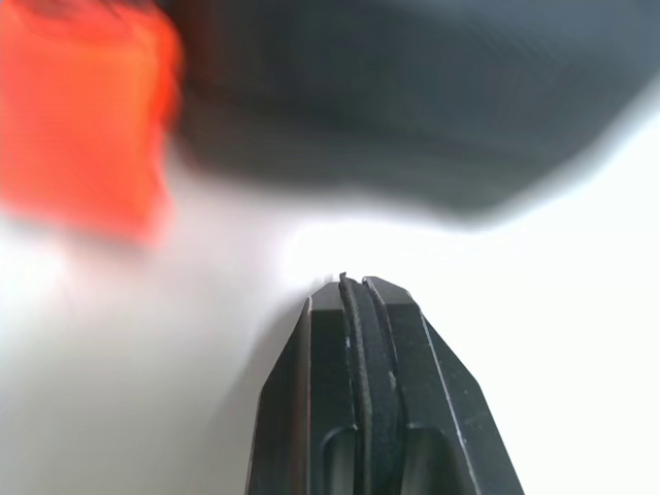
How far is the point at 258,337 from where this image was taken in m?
0.097

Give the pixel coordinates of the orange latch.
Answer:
(83,114)

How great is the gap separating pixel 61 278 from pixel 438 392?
0.084 metres

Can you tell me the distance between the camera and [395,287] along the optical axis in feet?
0.273

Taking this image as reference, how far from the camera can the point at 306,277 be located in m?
0.102

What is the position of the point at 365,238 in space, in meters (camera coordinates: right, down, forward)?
(0.010, -0.002, 0.110)

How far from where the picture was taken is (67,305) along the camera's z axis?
0.090m

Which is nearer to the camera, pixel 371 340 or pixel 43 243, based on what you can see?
pixel 371 340

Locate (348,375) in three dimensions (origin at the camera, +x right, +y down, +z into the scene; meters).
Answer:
(0.003, 0.020, 0.061)

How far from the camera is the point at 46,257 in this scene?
9.1 centimetres

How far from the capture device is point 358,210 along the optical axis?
4.38 inches

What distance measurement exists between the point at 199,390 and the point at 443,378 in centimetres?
5.4

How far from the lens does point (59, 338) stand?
87 mm

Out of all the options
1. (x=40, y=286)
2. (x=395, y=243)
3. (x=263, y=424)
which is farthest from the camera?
(x=395, y=243)

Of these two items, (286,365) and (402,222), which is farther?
(402,222)

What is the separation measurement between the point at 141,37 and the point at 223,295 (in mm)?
57

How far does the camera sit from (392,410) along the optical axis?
5.8 centimetres
